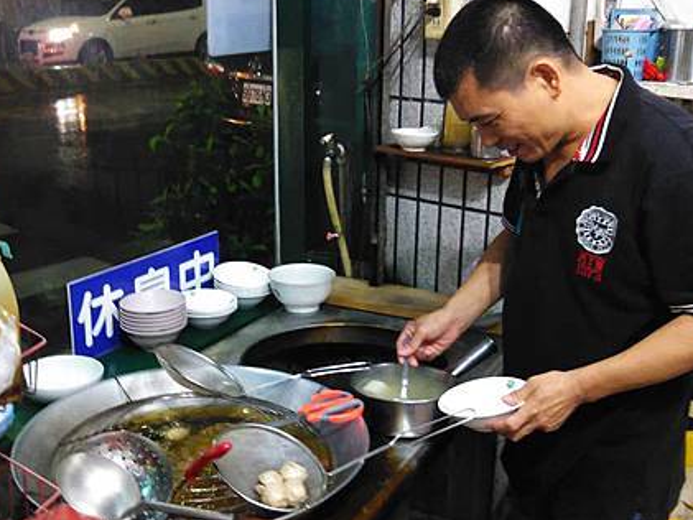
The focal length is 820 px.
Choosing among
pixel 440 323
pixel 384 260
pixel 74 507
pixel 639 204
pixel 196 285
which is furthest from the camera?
pixel 384 260

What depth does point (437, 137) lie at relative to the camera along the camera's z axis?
2.96 metres

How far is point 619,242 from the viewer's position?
1.80m

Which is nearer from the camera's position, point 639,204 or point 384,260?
point 639,204

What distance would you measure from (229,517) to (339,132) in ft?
6.37

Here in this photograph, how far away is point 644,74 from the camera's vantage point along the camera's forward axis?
9.38 feet

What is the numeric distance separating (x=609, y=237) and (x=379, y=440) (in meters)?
0.69

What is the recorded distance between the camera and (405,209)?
3.15m

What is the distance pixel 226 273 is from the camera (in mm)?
2795

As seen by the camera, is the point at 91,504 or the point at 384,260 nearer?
the point at 91,504

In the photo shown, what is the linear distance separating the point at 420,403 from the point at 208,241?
115cm

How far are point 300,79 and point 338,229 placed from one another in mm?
567

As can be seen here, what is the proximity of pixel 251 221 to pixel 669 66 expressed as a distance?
1.51 m

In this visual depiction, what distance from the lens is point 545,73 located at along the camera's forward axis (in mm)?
1772

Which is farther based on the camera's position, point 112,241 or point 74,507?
point 112,241

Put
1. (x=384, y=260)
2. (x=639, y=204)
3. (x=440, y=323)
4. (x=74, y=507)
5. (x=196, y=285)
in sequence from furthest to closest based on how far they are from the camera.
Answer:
1. (x=384, y=260)
2. (x=196, y=285)
3. (x=440, y=323)
4. (x=639, y=204)
5. (x=74, y=507)

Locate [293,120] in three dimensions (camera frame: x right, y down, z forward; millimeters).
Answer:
(-197, -514, 3068)

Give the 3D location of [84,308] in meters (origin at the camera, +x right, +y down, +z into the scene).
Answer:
(-0.73, 0.14, 2.26)

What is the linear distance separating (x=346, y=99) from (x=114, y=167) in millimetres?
1039

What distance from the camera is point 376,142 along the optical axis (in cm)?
311

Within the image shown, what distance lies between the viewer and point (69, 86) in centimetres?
218

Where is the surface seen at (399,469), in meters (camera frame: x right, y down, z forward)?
(0.12, 0.46, 1.80)

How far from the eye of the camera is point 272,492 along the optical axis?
5.20 ft
